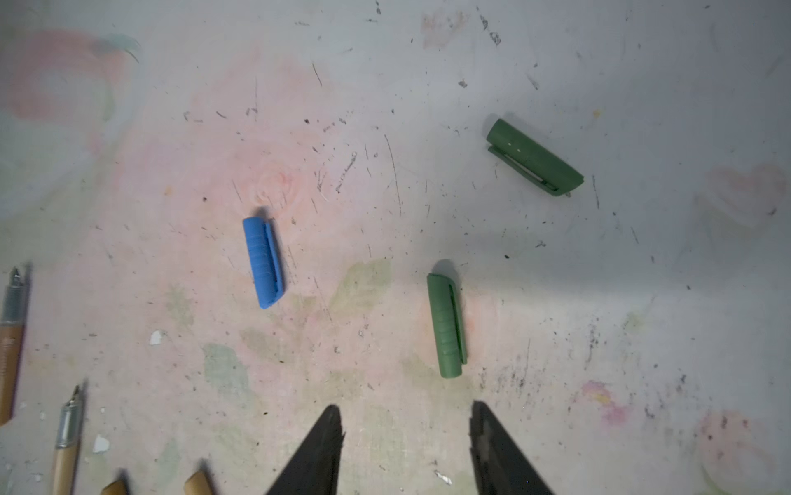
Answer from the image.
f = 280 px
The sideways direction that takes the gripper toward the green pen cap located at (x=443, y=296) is right.
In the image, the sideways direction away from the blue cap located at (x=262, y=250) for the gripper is right.
